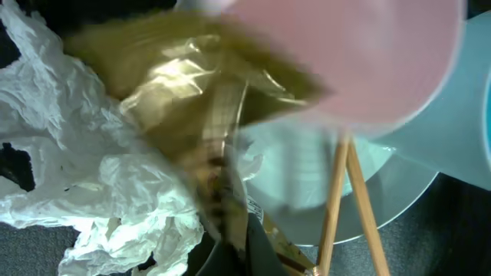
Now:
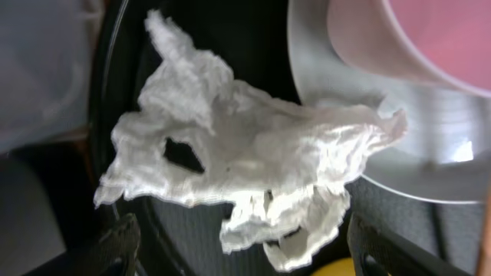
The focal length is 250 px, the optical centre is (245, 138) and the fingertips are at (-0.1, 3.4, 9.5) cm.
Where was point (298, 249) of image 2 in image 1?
out of view
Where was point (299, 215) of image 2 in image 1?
[148, 247]
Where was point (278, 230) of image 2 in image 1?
[127, 262]
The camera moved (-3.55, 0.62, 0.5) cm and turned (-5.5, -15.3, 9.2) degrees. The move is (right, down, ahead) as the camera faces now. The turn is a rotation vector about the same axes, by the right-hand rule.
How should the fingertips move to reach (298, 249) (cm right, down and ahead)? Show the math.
Same point in image 1: out of view, so can't triangulate
Depth ≈ 14.5 cm
Right of the camera = (x - centre x) · depth / focal length = (298 - 245) · 14.5 / 250 = 3.1 cm
Down from the camera = (y - centre y) · depth / focal length = (249 - 138) · 14.5 / 250 = 6.4 cm
Offset = (right, down, depth) - fingertips = (3.1, 6.4, 14.5) - (-0.1, 3.4, 9.5) = (3.2, 3.0, 5.0) cm
If I closed now, would that point be between the fingertips? no
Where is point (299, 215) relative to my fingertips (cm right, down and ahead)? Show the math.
Same point in image 1: (148, 247)
Lens distortion: small
Without the rotation = (148, 247) rotated by (5.5, 15.3, -9.2) degrees = (236, 222)
Parallax in x = 236 - 299 = -63 px
Pixels from centre = 236 - 245 = -9 px
Depth = (focal length · move right - pixels from centre · move ahead) / parallax = (250 · (-3.55) - (-9) · 0.5) / (-63) = (-887.5 - (-4.5)) / (-63) = -883 / (-63) = 14.0 cm
Right of the camera = (x - centre x) · depth / focal length = (299 - 245) · 14.0 / 250 = 3.0 cm
Down from the camera = (y - centre y) · depth / focal length = (215 - 138) · 14.0 / 250 = 4.3 cm
Offset = (right, down, depth) - fingertips = (3.0, 4.3, 14.0) - (-0.1, 3.4, 9.5) = (3.1, 0.9, 4.5) cm
If I closed now, would that point be between the fingertips? no
